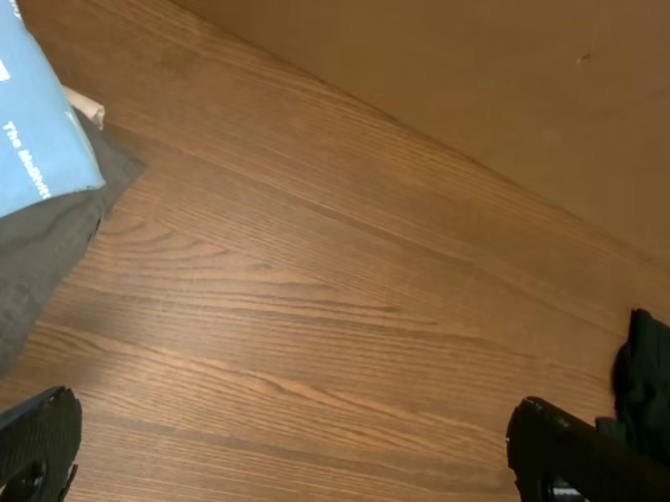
Question: Give the depth of the spot at pixel (11, 147) relative to the camera.
[A] 6.5 inches
[B] 12.9 inches
[C] 25.5 inches
[D] 50.5 inches
Answer: [B]

Question: Give the depth of the spot at pixel (563, 69) relative to the camera.
[A] 4.0 inches
[B] 19.0 inches
[C] 6.7 inches
[D] 11.3 inches
Answer: [B]

Question: Give the depth of the spot at pixel (264, 32) relative to the camera.
[A] 9.6 inches
[B] 4.5 inches
[C] 43.7 inches
[D] 20.5 inches
Answer: [D]

Question: Give the depth of the spot at pixel (373, 406) relative to the camera.
[A] 13.1 inches
[B] 22.2 inches
[C] 7.8 inches
Answer: [B]

Question: Give the depth of the spot at pixel (596, 469) relative to the camera.
[A] 0.8 inches
[B] 5.4 inches
[C] 2.9 inches
[D] 1.5 inches
Answer: [C]

Question: Give the depth of the spot at pixel (331, 243) relative to the camera.
[A] 47.1 inches
[B] 22.3 inches
[C] 99.8 inches
[D] 211.4 inches
Answer: [B]

Question: How far into the scene is the spot at pixel (265, 123), counting from the camera?
[A] 21.3 inches
[B] 11.7 inches
[C] 38.9 inches
Answer: [A]

